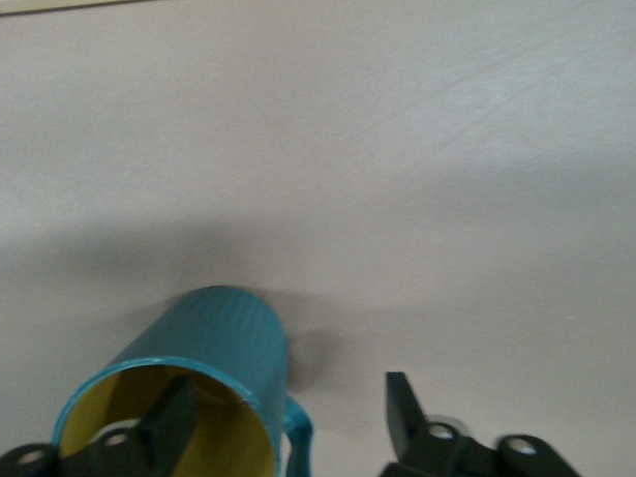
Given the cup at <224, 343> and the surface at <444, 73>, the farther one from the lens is the surface at <444, 73>.
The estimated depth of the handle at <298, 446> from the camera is twenty-three centimetres.
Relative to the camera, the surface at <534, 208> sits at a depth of twenty-two centimetres.
